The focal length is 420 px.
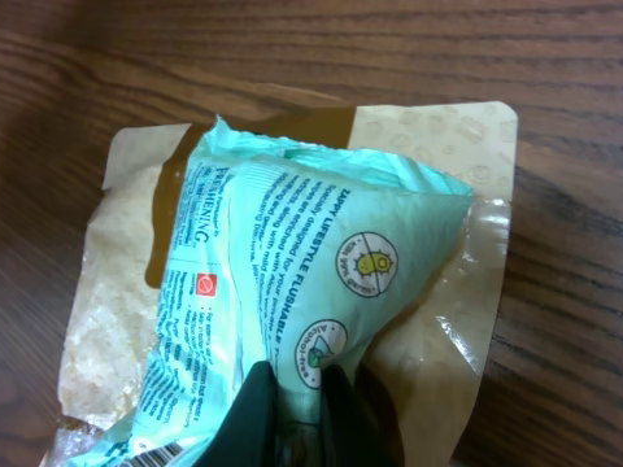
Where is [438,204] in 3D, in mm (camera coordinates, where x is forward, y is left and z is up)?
(102, -31, 7)

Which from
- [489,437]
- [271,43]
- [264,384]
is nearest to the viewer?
[264,384]

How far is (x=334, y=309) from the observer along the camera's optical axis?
8.9 centimetres

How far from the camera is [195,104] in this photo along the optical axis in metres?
0.162

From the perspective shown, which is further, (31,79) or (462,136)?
(31,79)

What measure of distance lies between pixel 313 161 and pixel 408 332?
0.054m

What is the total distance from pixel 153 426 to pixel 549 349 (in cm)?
10.6

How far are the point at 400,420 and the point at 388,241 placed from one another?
0.169 ft

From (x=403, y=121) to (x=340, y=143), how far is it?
0.020 meters

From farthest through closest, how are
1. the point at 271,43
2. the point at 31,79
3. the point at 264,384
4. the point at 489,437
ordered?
the point at 31,79 > the point at 271,43 > the point at 489,437 > the point at 264,384

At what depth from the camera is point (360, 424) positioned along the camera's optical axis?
66 millimetres

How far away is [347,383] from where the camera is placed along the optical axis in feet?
0.267

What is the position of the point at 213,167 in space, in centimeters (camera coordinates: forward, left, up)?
(11.5, 2.7, 1.8)

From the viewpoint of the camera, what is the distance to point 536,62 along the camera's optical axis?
0.107 m

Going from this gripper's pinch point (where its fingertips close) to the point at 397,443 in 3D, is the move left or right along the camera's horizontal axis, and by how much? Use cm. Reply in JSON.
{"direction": "right", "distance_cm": 2.3}

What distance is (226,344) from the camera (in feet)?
0.353

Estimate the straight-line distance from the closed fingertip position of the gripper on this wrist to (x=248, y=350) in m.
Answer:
0.016

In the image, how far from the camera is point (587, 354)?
0.095m

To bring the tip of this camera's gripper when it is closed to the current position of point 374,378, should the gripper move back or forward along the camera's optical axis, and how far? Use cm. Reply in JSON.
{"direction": "forward", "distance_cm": 2.0}

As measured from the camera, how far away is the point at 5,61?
9.36 inches

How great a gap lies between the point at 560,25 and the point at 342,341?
0.096m

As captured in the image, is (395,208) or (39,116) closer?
(395,208)

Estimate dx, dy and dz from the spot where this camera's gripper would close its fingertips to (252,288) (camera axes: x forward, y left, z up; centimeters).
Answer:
(0.2, 1.3, 2.2)

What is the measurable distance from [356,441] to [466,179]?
7.6 centimetres

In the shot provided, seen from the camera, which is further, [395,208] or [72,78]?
[72,78]

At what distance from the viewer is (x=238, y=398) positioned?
0.249ft

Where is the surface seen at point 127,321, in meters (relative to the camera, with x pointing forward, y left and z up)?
(0.157, 0.069, -0.033)
